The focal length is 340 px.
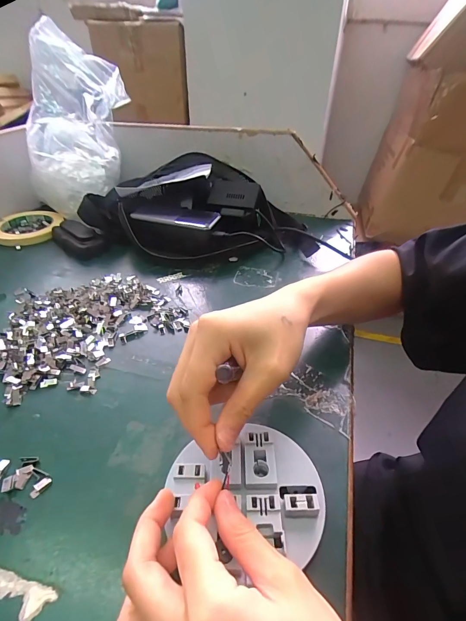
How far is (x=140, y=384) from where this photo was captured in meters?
0.313

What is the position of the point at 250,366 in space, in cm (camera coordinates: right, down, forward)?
(1.1, 3.5, 21.2)

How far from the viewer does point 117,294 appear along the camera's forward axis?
0.403 metres

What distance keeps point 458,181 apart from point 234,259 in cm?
111.8

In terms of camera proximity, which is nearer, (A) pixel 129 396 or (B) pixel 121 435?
(B) pixel 121 435

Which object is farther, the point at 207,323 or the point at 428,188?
the point at 428,188

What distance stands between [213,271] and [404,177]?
108.0 centimetres

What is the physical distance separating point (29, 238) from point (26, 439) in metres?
0.370

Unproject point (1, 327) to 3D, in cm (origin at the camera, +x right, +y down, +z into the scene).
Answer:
(-25.5, 1.8, 37.1)

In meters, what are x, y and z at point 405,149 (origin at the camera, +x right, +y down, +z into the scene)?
(0.624, -0.581, 1.215)

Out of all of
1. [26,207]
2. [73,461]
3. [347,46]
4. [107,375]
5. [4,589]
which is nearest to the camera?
[4,589]

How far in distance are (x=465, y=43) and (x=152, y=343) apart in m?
1.377

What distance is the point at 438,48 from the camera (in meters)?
1.075

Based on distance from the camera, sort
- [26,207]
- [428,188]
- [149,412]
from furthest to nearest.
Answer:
[428,188] → [26,207] → [149,412]

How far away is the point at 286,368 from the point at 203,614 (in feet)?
0.407

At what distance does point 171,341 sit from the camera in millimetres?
357

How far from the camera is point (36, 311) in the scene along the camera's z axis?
1.233 ft

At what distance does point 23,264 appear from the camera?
0.484 metres

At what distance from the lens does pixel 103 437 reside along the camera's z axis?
0.877 ft

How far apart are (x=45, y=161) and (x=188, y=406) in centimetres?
50.9

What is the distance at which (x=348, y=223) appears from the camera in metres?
0.583

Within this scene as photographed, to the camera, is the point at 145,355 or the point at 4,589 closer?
the point at 4,589

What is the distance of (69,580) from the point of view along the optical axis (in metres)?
0.197
